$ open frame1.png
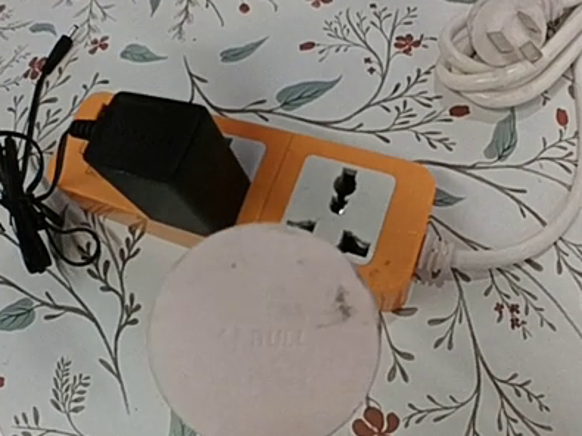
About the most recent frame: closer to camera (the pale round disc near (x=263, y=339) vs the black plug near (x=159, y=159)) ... the pale round disc
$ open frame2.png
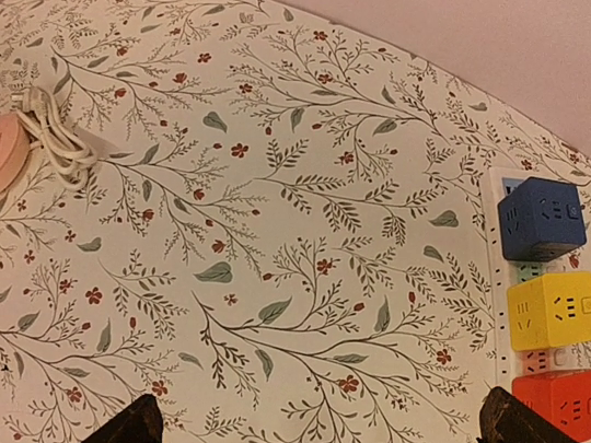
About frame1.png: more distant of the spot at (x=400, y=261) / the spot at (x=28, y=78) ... the spot at (x=28, y=78)
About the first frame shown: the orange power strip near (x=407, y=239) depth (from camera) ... 0.164m
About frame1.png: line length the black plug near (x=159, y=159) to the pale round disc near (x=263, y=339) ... 0.076m
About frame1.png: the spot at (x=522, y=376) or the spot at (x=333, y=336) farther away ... the spot at (x=522, y=376)
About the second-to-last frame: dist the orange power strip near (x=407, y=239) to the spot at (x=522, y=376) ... 0.070m
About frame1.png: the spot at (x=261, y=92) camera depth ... 0.236m
